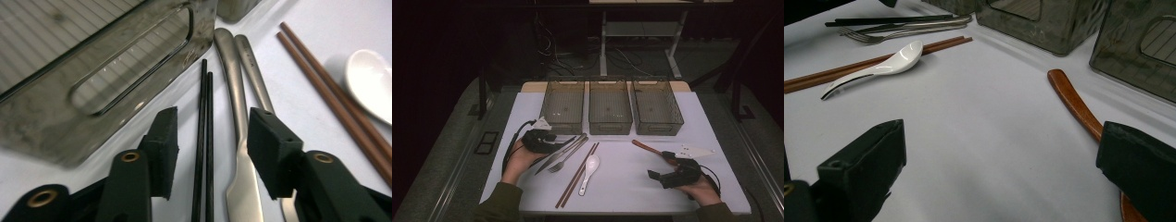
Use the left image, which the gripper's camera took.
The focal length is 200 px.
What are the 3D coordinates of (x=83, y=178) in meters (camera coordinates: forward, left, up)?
(0.131, 0.074, -0.045)

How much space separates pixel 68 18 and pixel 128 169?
0.629ft

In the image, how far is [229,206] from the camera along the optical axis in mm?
124

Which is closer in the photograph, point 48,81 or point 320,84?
point 48,81

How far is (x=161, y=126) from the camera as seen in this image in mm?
84

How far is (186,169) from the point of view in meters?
0.136

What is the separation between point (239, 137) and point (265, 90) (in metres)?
0.047

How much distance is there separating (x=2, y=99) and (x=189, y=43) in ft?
0.351

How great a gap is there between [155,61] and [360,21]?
0.698 feet

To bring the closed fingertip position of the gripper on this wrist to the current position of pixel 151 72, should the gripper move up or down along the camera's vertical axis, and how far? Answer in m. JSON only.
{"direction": "up", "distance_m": 0.032}

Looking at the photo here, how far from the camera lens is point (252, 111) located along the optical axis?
0.313 feet

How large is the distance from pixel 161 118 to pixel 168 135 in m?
0.015

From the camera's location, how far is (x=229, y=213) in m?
0.123

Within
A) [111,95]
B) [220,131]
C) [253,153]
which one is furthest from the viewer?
[220,131]

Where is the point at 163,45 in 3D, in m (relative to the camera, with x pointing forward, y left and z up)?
(0.122, 0.020, 0.040)

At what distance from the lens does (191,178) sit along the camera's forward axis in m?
0.133

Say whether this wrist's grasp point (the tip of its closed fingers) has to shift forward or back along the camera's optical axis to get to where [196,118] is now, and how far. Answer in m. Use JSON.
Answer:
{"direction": "forward", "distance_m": 0.038}

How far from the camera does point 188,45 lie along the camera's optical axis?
143 millimetres

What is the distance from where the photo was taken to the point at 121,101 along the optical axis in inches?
4.87

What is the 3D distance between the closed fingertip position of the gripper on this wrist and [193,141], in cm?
3.5

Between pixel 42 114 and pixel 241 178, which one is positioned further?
pixel 241 178

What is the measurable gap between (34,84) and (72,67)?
14 millimetres

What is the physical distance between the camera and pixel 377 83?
15.9 centimetres

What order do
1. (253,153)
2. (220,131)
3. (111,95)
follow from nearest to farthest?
(253,153)
(111,95)
(220,131)

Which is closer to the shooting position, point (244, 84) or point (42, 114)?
point (42, 114)

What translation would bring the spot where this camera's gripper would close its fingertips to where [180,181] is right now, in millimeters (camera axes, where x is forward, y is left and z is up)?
(19, 20, -39)

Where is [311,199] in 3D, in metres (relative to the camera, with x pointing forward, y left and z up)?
(0.062, -0.036, -0.028)
